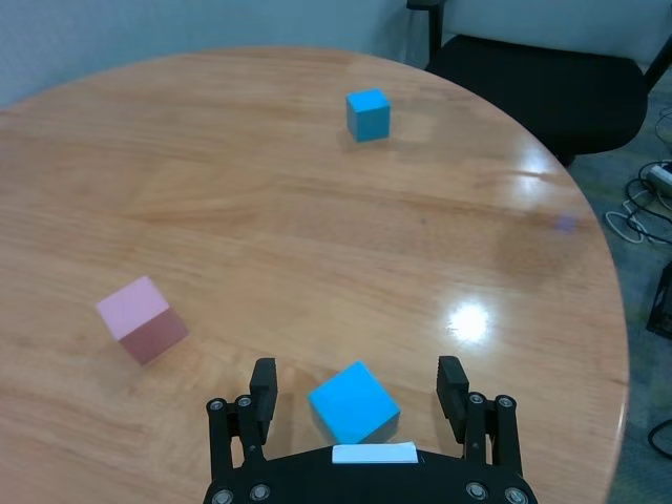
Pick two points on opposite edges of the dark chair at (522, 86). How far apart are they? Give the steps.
True span: about 53.0 cm
Edge pixels: (425, 66), (646, 112)
Span in pixels = sqrt((646 - 425)^2 + (112 - 66)^2) = 226 px
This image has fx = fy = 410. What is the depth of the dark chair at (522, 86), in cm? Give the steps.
Depth = focal length * true span / span in pixels = 410 * 53.0 / 226 = 96.2 cm
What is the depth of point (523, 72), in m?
1.064
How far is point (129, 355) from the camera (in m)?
0.234
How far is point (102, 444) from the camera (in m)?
0.203
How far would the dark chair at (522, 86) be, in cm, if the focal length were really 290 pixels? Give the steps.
Depth = focal length * true span / span in pixels = 290 * 53.0 / 226 = 68.0 cm
